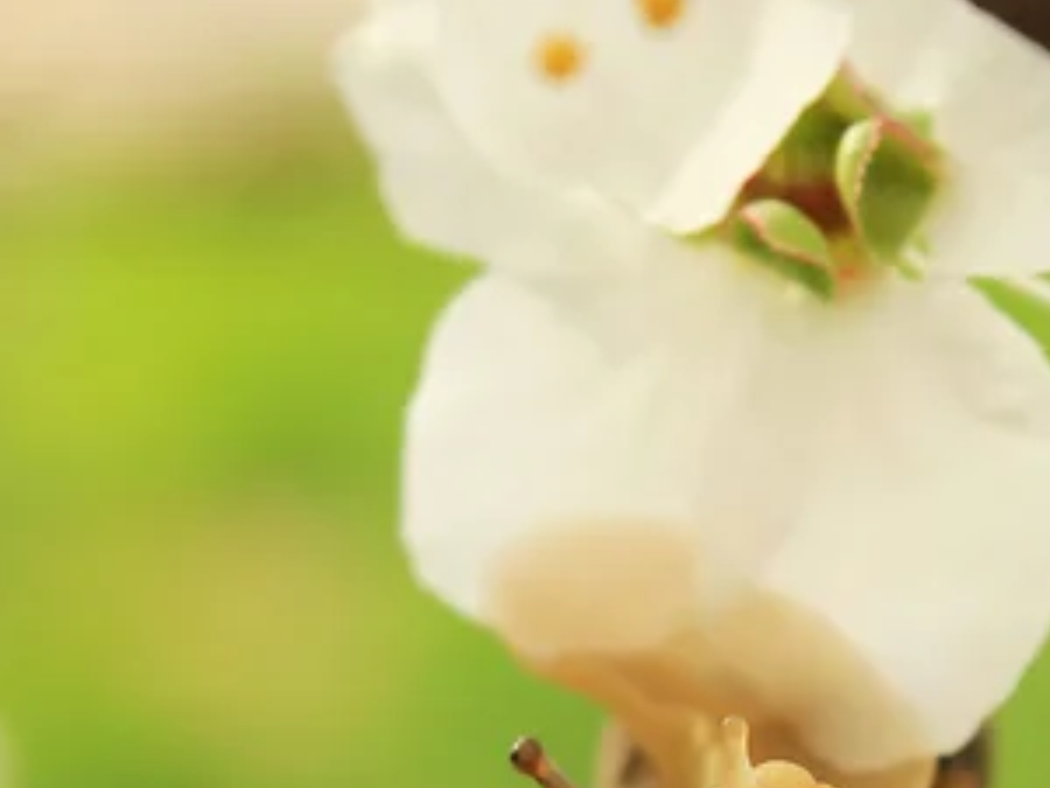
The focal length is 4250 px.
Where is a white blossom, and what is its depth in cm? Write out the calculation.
Location: (726, 460)
Endpoints: (341, 75), (1041, 642)
Span in pixels = sqrt((1041 - 341)**2 + (642 - 75)**2) = 901 px
Actual span ~ 2.8 cm
Depth = focal length * actual span / span in pixels = 4250 * 2.8 / 901 = 13.2 cm
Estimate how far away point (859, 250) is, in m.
0.130
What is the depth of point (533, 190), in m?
0.131
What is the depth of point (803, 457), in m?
0.130
